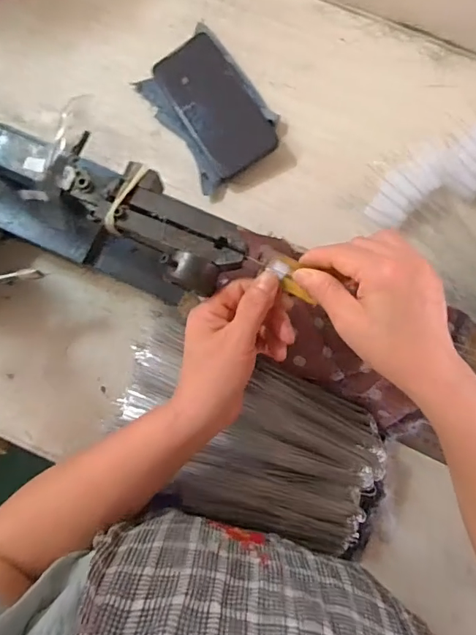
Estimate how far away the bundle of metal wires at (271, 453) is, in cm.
46.3
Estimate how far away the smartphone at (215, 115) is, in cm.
51.5
